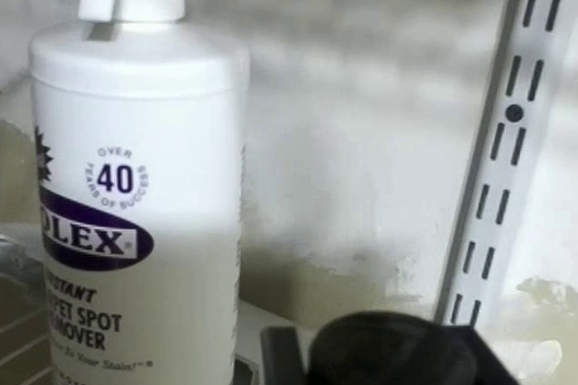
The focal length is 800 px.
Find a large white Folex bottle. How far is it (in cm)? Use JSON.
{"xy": [138, 74], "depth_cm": 26.4}
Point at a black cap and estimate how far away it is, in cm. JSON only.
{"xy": [391, 375], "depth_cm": 14.6}
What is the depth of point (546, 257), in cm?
41.9
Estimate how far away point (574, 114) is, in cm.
38.2
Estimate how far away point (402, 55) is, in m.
0.415
